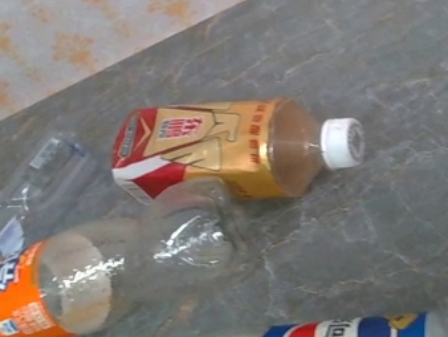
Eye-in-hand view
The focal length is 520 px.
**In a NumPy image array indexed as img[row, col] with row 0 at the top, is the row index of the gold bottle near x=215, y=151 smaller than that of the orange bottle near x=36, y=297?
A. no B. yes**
B

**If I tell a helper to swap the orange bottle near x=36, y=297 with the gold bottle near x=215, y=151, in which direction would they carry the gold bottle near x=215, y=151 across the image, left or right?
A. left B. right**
A

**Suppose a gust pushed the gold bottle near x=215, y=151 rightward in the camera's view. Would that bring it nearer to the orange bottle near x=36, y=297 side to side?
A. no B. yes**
A

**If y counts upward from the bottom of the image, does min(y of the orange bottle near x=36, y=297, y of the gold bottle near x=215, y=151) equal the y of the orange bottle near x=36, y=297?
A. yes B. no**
A

